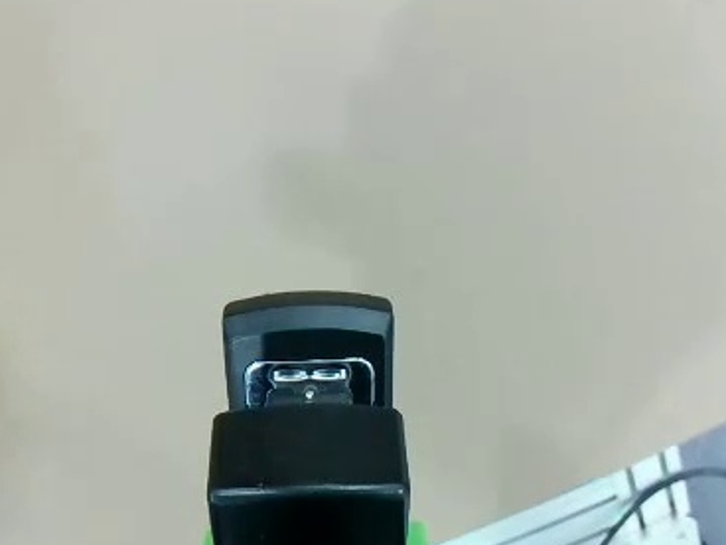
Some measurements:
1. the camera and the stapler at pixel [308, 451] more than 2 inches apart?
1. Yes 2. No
1.
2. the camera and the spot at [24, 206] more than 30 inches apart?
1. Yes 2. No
2.
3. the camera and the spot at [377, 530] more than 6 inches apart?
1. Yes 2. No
2.
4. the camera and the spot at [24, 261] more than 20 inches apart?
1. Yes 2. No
2.
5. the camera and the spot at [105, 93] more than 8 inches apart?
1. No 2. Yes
2.
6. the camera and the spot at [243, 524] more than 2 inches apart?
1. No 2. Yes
2.
